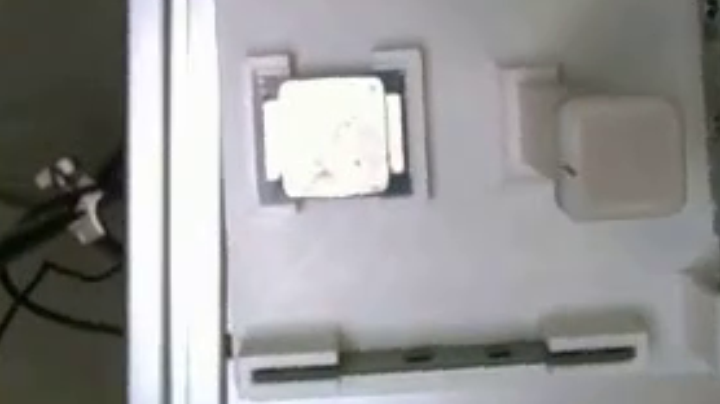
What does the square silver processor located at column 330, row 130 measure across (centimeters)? I'd estimate 5.2 cm.
